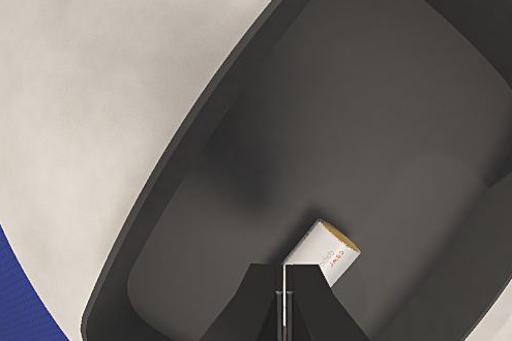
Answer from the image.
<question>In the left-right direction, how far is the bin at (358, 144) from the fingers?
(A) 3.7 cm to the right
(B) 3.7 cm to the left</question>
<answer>A</answer>
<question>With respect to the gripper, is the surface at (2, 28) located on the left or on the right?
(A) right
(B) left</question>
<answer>B</answer>
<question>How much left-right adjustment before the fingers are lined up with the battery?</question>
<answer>1.7 cm to the right</answer>
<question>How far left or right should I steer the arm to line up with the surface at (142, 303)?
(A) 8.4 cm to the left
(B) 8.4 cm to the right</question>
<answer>A</answer>
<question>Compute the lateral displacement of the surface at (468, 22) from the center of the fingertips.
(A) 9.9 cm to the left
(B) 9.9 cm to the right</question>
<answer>B</answer>
